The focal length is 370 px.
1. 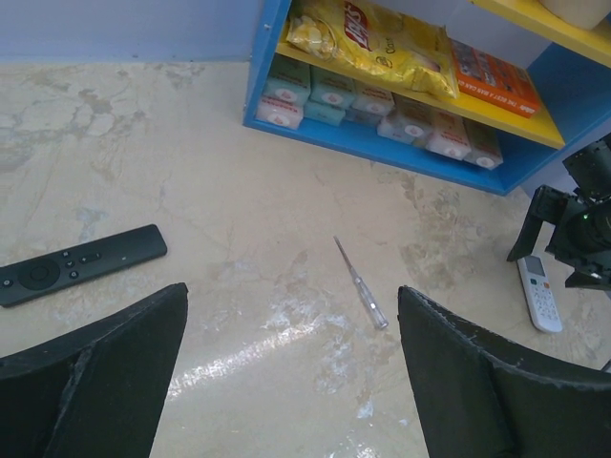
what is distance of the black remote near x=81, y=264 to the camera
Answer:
0.362m
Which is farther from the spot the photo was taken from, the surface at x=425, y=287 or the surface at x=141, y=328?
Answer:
the surface at x=425, y=287
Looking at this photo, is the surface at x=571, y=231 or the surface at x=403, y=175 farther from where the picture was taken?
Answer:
the surface at x=403, y=175
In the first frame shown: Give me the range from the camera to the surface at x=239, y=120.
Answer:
0.559m
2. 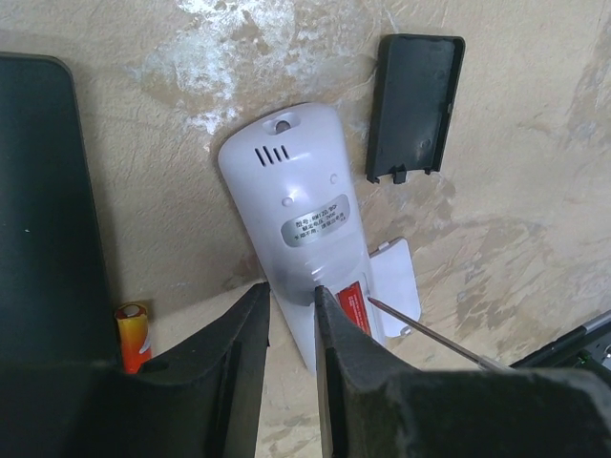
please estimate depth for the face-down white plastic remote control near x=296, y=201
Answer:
0.124m
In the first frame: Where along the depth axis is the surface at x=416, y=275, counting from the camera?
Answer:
0.531m
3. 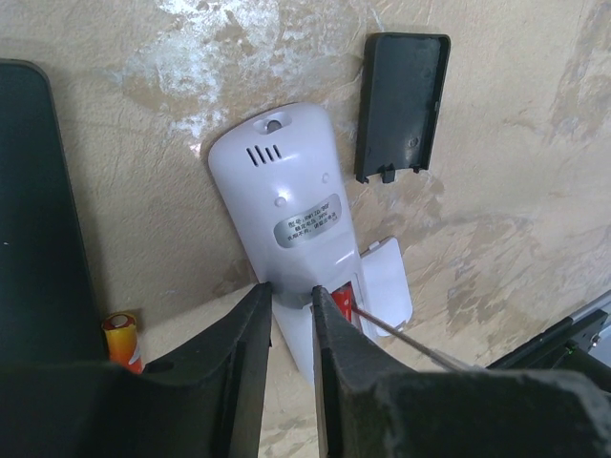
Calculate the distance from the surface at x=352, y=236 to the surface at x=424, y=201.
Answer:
0.062m
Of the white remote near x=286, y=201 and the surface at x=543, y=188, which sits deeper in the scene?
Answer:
the surface at x=543, y=188
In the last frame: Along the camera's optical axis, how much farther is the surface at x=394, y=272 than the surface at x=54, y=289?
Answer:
0.094m
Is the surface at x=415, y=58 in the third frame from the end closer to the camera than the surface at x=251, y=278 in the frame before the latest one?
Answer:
no
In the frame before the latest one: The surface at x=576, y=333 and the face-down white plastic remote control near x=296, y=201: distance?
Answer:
0.419m
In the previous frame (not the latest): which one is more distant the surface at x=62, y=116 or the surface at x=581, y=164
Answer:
the surface at x=581, y=164
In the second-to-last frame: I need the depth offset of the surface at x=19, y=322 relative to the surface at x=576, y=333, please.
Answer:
-0.291m
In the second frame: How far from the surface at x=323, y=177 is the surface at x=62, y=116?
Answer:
0.075m
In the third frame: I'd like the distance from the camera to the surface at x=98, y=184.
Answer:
0.110m
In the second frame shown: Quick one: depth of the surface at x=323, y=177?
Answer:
0.126m
